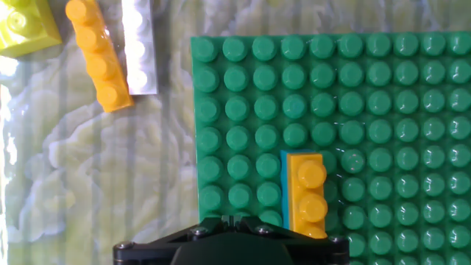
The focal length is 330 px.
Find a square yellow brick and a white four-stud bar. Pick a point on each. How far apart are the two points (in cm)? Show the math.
Square yellow brick: at (26, 26), depth ≈ 33.6 cm
White four-stud bar: at (138, 45), depth ≈ 36.5 cm
Offset across the image ≈ 10.5 cm
Depth offset = 36.5 - 33.6 = 2.9 cm
Straight-line distance = √(offset across the image² + depth offset²) = √(10.5² + 2.9²) = 10.9 cm
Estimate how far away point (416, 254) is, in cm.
38.2
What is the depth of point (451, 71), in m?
0.373
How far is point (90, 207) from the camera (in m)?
0.404
